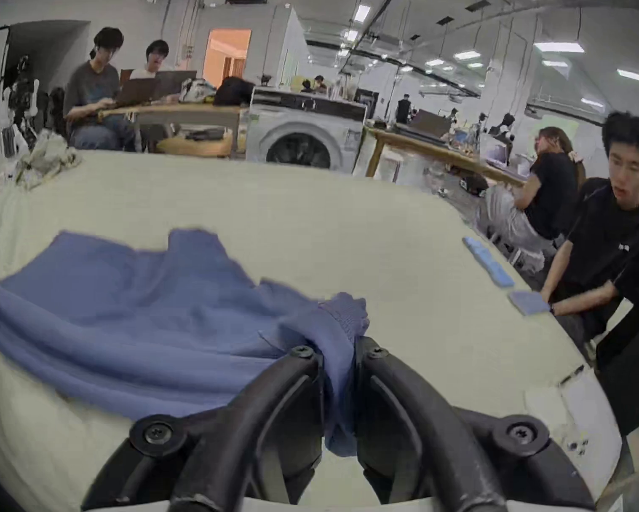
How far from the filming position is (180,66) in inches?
146.04

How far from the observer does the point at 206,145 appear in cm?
143.7

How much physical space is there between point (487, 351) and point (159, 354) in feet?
1.43

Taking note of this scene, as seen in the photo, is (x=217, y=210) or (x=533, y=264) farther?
(x=533, y=264)

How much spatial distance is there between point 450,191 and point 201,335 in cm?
366.2

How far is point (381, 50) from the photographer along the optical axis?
17.054 ft

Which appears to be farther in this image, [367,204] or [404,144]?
[404,144]

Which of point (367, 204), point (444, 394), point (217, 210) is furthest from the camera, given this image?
point (367, 204)

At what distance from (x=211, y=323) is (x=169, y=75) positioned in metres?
1.68

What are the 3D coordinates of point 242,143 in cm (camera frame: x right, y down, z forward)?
(-47.2, -66.1, 128.3)

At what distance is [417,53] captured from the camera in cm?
510.5

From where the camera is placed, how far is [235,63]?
166.56 inches

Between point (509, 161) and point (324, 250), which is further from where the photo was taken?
point (509, 161)

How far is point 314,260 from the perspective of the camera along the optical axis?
414mm

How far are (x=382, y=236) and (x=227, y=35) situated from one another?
6439mm

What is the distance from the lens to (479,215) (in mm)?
1259

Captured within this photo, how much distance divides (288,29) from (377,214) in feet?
20.14

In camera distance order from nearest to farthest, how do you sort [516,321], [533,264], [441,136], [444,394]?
[444,394] < [516,321] < [533,264] < [441,136]

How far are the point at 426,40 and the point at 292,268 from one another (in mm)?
8386

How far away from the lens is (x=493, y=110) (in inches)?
154.60

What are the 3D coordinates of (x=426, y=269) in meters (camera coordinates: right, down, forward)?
(0.217, 0.031, 0.453)

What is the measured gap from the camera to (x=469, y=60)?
13.994 feet

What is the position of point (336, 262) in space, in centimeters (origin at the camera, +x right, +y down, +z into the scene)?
(2.9, 1.2, 42.0)
